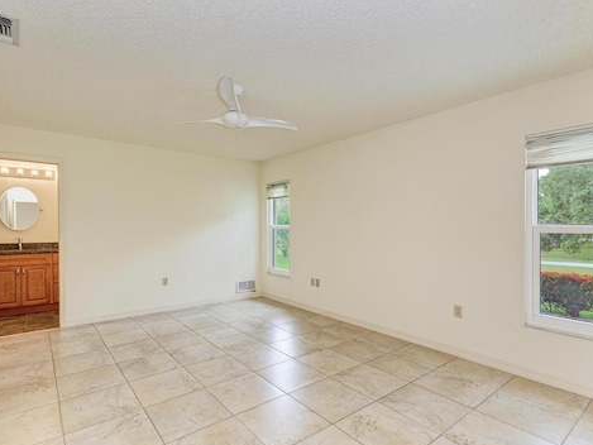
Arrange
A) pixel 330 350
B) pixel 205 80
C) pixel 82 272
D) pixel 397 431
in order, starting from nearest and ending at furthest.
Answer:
pixel 397 431
pixel 205 80
pixel 330 350
pixel 82 272

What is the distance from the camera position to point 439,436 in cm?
204

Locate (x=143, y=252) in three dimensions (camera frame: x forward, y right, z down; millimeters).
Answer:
(4574, -2157, 418)

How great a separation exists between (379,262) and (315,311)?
134 centimetres

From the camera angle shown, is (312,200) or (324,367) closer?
(324,367)

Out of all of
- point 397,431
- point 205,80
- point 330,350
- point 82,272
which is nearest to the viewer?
point 397,431

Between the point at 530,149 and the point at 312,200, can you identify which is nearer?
the point at 530,149

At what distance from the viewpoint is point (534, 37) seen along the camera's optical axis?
2.17 metres

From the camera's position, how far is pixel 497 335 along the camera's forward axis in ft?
10.0

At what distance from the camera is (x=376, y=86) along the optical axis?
282 centimetres

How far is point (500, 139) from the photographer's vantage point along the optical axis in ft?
9.99

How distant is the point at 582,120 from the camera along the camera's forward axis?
264cm

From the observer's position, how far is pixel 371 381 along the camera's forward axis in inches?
108

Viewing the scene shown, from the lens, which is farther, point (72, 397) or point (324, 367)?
point (324, 367)

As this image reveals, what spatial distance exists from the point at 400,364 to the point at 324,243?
2.00 m

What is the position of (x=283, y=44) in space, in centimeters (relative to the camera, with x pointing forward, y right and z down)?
(213, -9, -112)

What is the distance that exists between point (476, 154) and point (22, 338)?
200 inches

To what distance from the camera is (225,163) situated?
5444mm

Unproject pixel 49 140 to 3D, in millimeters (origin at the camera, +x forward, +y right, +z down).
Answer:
(3900, -2999, -989)

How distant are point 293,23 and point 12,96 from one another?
2.67m

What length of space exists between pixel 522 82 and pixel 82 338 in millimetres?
4878

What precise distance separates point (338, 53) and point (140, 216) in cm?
352

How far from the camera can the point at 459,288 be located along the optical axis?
3.32 meters
